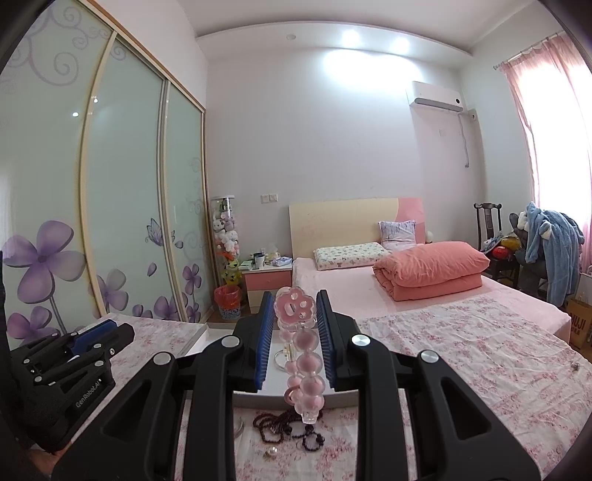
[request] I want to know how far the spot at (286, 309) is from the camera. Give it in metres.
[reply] 0.12 metres
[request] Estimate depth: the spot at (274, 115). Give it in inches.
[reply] 88 inches
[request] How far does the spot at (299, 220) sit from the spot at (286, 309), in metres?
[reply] 2.21 metres
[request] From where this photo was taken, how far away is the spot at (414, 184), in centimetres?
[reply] 232 centimetres
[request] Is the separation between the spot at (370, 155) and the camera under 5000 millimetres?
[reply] yes
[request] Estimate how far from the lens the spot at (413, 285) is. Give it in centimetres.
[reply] 112 centimetres
